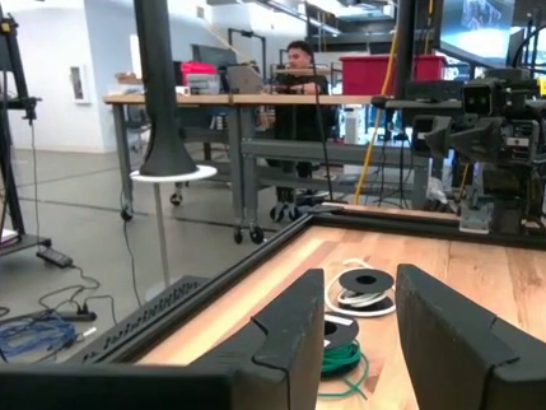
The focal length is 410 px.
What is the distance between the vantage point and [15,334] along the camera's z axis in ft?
6.148

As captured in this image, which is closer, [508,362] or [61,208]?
[508,362]

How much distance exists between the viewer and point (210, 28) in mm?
5399

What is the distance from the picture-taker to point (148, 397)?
0.117 feet

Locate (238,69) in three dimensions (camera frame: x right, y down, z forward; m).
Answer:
(-0.229, -0.946, 2.954)

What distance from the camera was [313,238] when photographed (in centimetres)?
74.2

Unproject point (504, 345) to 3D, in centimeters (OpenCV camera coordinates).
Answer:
(3.6, 2.2, 5.9)

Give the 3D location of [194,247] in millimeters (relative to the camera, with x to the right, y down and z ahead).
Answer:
(-519, 288, 2855)

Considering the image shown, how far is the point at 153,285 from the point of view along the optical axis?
2288 millimetres

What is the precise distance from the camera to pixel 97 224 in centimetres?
336.2

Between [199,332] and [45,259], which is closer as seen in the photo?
[199,332]

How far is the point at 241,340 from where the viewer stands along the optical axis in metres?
0.067

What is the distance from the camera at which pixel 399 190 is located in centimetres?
209.8

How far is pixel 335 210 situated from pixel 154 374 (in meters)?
0.819

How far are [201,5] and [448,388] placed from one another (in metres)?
6.018

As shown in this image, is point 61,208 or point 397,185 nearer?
point 397,185

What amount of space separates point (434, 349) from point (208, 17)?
5975 millimetres

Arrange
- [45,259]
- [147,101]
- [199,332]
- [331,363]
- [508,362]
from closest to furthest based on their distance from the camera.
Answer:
[508,362], [331,363], [199,332], [147,101], [45,259]

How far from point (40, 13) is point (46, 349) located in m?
5.399

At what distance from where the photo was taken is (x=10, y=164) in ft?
8.659

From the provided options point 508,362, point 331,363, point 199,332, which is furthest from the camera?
point 199,332

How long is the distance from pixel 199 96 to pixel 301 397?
2.886 m

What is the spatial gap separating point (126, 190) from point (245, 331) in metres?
3.693
